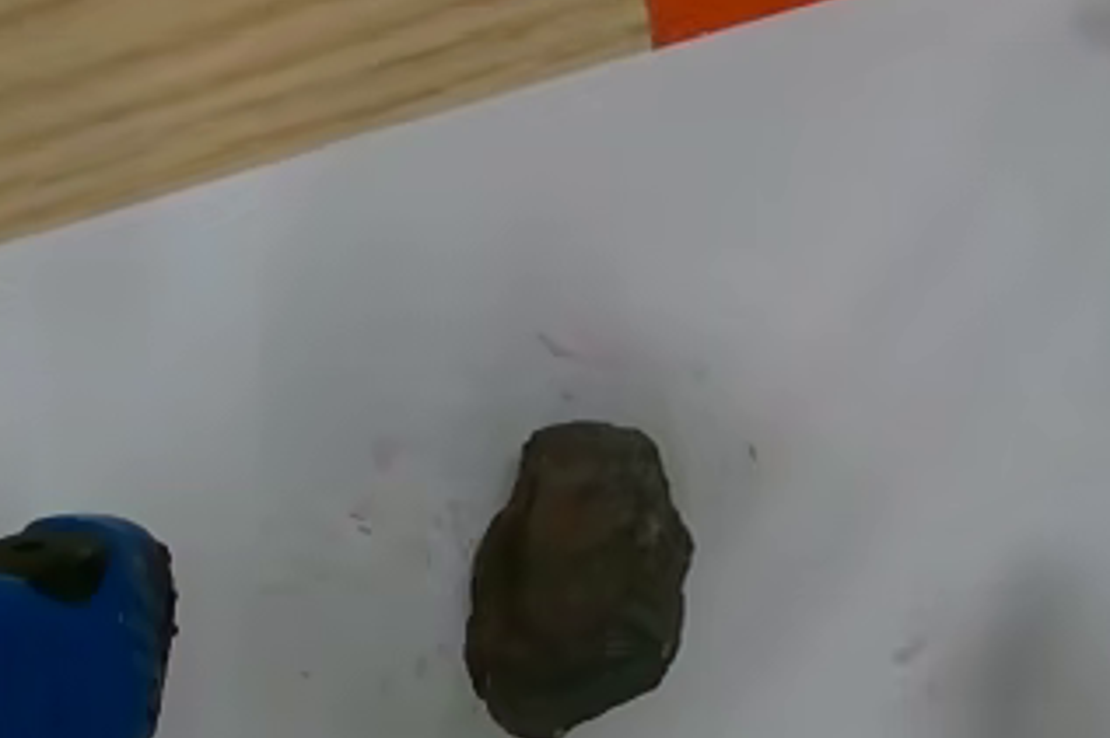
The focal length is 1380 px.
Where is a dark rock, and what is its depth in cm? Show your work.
Pixel: (590, 554)
Edge pixels: (474, 569), (682, 598)
Span in the image = √((682 − 474)² + (598 − 569)²) = 210 px
Physical span ≈ 1.9 cm
Depth = focal length × physical span ÷ span in the image = 1380 × 1.9 ÷ 210 = 12.5 cm
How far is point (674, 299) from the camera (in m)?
0.130
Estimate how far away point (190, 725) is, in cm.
14.4
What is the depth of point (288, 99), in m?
0.123
